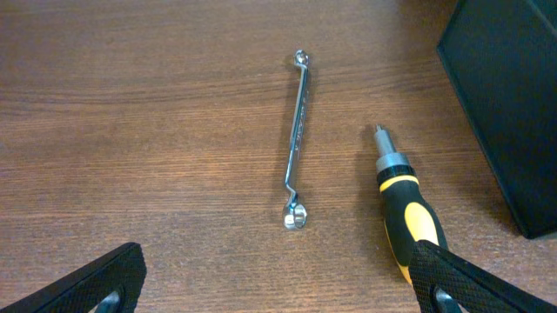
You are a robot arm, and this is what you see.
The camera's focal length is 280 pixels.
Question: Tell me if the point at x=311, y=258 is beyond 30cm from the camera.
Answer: No.

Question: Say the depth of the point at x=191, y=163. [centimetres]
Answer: The point at x=191, y=163 sits about 22.3cm away.

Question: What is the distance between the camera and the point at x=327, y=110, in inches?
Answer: Maybe 9.4in.

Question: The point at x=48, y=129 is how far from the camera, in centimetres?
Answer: The depth is 25.2cm.

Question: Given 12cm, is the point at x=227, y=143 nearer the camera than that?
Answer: No.

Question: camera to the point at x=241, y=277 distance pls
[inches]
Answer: That's 7.0in.

